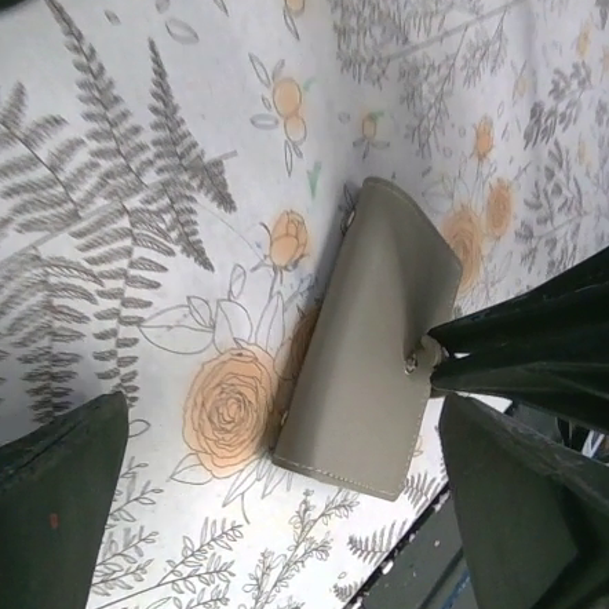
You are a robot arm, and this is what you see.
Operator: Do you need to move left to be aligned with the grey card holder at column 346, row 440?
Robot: nope
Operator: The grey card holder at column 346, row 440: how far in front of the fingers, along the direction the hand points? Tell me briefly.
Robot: Still 2.2 cm.
